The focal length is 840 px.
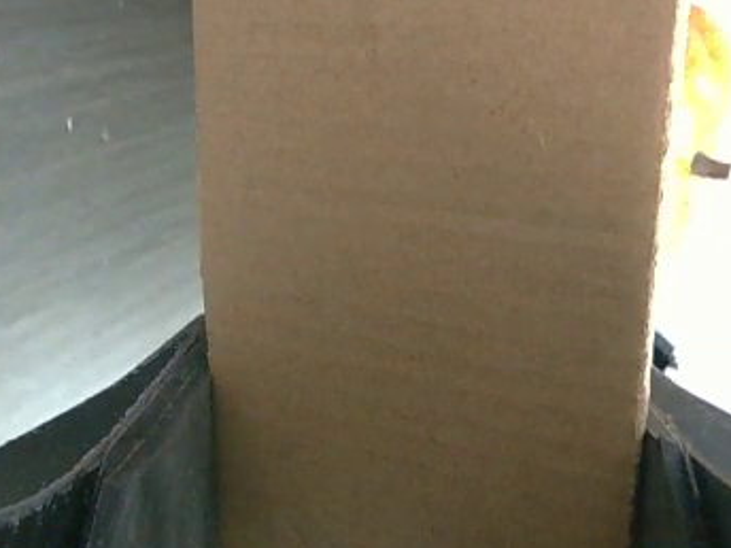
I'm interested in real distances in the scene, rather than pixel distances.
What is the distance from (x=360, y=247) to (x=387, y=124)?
0.048 ft

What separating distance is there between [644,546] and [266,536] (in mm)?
51

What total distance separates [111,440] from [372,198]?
3.7cm

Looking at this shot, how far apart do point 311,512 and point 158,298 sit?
0.198 metres

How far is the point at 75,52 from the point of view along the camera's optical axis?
0.224 metres

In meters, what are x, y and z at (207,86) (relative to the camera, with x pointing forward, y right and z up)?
(0.100, -0.019, 0.022)

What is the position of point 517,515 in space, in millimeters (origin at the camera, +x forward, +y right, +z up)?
(96, 17, -27)

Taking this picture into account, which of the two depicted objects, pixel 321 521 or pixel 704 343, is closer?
pixel 321 521

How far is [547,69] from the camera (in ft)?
0.268

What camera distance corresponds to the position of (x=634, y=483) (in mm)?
86

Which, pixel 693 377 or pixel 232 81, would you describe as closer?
pixel 232 81

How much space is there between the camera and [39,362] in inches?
9.95

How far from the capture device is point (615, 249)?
0.084 meters

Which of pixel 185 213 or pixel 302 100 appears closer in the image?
pixel 302 100

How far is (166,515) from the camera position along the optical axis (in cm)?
9.2

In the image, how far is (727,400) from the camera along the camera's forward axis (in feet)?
2.734

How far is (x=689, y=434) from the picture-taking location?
0.085 metres

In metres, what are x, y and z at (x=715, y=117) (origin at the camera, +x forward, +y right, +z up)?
(0.633, 0.275, 0.123)

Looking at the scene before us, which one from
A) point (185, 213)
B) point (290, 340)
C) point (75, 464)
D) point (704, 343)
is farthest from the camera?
point (704, 343)

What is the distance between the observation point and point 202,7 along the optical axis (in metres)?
0.097

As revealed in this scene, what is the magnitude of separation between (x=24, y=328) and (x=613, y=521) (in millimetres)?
197

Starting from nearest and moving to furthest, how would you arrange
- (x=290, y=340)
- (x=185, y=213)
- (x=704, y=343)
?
(x=290, y=340) → (x=185, y=213) → (x=704, y=343)
